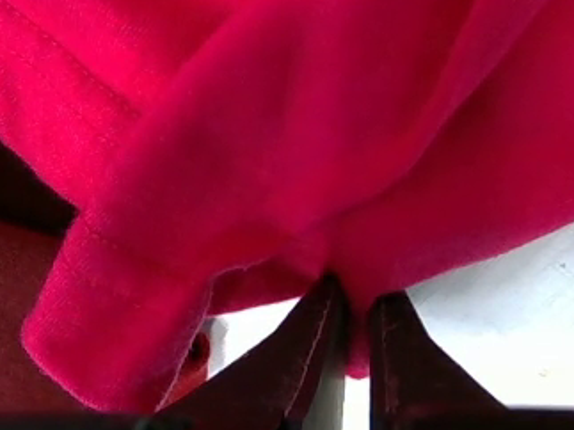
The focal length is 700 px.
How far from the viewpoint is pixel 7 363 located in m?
0.132

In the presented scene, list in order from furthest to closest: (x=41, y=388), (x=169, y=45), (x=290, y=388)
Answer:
(x=41, y=388)
(x=169, y=45)
(x=290, y=388)

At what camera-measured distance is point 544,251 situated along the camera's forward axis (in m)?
0.129

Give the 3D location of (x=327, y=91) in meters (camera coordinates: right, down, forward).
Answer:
(0.006, -0.019, 0.105)

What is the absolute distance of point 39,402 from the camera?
0.136 metres

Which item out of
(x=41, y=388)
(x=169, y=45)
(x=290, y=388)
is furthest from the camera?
(x=41, y=388)

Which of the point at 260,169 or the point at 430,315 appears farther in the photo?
the point at 430,315

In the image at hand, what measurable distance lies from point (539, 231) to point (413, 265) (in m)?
0.023

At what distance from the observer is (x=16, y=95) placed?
125mm

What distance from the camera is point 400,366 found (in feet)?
0.308

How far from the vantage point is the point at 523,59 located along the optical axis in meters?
0.100

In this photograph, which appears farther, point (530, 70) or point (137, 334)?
point (137, 334)

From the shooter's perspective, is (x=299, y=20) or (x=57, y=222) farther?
(x=57, y=222)

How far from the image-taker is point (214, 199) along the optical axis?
0.379 feet

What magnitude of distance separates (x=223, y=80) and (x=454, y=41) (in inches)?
1.37

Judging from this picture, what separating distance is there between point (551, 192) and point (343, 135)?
3.5 cm

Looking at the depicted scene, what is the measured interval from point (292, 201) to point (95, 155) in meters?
0.034

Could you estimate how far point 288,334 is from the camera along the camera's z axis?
109mm

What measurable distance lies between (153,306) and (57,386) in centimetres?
2.8

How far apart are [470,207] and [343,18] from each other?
37 millimetres

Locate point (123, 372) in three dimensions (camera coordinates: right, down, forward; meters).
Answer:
(-0.028, 0.027, 0.126)

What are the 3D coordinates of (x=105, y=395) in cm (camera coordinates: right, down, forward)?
(-3.1, 3.2, 12.8)

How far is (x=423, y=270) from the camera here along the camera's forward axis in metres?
0.125
